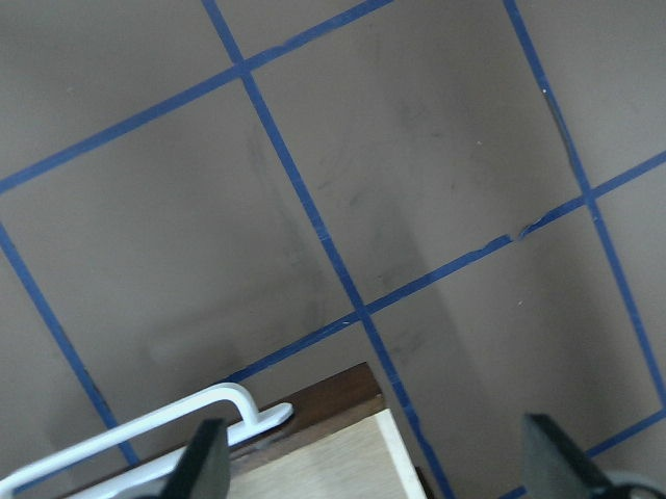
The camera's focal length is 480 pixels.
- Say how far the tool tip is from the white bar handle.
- 15 centimetres
